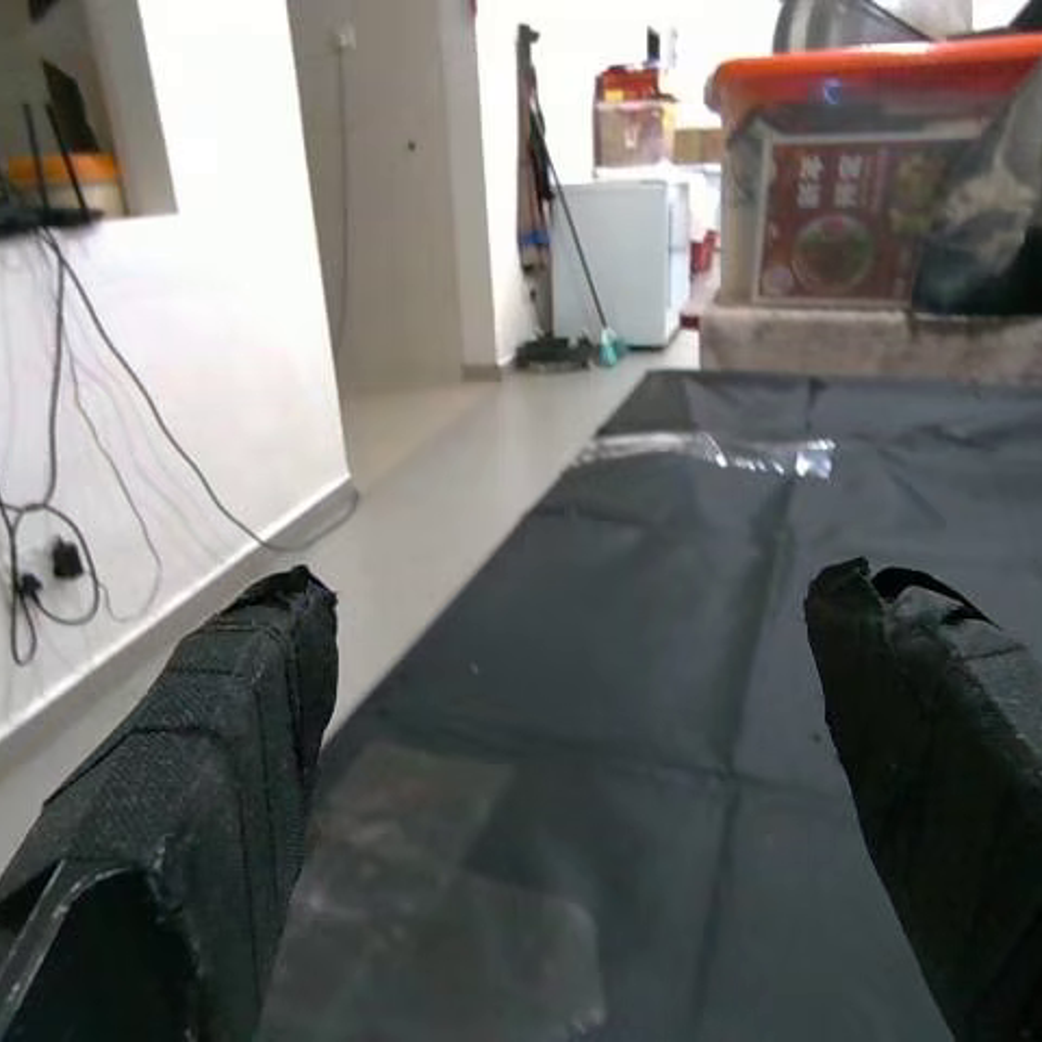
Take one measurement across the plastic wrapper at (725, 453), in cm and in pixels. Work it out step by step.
Actual size ≈ 16.1 cm
Edge pixels: (590, 446), (832, 459)
Size in pixels = √((832 - 590)² + (459 - 446)²) = 242 px
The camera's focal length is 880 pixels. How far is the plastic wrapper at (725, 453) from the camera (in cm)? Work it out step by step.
Depth = focal length · actual size / size in pixels = 880 · 16.1 / 242 = 58.5 cm
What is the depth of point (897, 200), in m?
1.015
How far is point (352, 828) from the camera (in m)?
0.291
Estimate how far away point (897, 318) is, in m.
1.019
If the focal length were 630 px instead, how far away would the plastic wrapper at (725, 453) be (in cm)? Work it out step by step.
Depth = focal length · actual size / size in pixels = 630 · 16.1 / 242 = 41.9 cm
